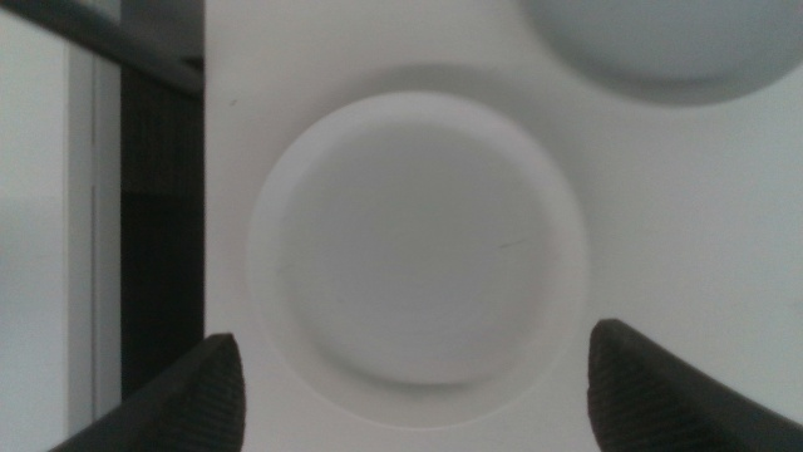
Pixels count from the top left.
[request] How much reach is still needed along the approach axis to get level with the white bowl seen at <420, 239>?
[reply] 20.7 cm
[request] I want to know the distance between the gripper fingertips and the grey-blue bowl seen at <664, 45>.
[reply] 28.3 cm
